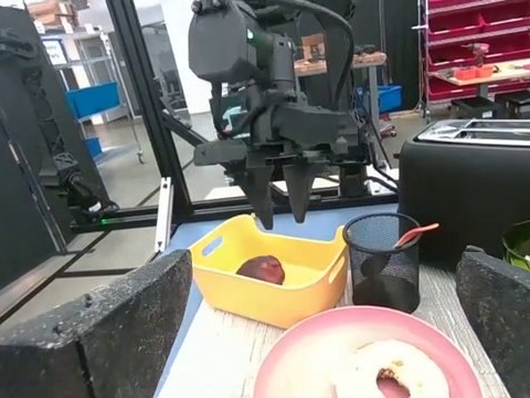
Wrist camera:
### To bring the bagel to the middle of the view, should the image content be dragged left or right?
left

### When adding a border on one side to centre the bagel, which side is left without a border, right or left?
left

### From the camera's view, to sweep the orange-tipped handle away from the gripper, do you sweep to the left?
no

### Between saying the orange-tipped handle is on the photo's right and saying it is on the photo's left, which is the mistake, the first or the second?
the second

